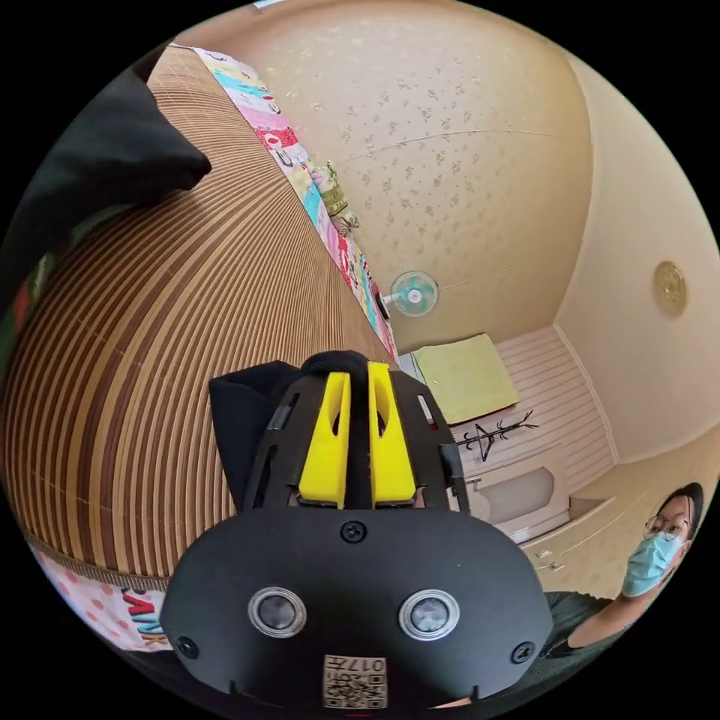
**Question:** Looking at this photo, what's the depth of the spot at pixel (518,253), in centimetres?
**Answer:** approximately 170.6 cm

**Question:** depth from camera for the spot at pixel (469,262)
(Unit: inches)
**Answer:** approximately 72.9 in

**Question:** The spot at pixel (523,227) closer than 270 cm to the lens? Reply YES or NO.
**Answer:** YES

